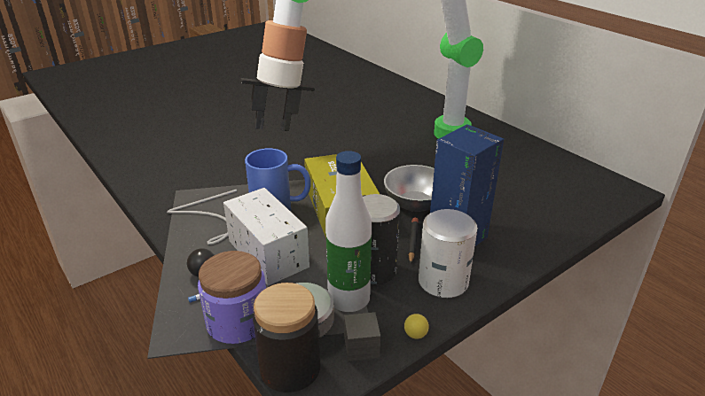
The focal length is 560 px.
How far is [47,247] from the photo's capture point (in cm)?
226.3

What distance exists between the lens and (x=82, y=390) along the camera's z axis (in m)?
1.700

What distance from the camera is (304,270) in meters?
0.858

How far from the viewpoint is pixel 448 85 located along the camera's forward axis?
1152 mm

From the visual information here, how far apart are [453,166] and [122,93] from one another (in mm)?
957

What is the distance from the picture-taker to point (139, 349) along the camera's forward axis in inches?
72.06

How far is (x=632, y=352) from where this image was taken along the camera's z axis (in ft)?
5.975

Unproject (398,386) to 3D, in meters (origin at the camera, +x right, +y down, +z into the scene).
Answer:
(0.140, 0.572, 1.711)

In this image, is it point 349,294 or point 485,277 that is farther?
point 485,277

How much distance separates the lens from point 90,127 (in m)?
1.260

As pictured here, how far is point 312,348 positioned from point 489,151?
0.377 m

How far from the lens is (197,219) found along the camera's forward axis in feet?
3.175

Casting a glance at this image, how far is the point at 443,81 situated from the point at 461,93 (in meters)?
0.255

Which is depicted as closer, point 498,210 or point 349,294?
point 349,294

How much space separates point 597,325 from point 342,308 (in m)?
0.757

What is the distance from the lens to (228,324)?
28.04 inches

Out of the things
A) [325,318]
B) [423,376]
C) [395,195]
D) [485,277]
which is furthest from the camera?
[423,376]

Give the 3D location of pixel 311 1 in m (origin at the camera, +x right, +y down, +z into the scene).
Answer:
(-0.124, -0.602, 1.726)

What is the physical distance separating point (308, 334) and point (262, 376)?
0.100 meters

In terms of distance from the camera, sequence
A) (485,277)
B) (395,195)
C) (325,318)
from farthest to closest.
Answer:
1. (395,195)
2. (485,277)
3. (325,318)

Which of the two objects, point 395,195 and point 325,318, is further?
point 395,195

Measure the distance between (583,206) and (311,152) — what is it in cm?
53.1

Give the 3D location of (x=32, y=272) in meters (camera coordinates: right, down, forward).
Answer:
(-1.210, 0.282, 2.140)
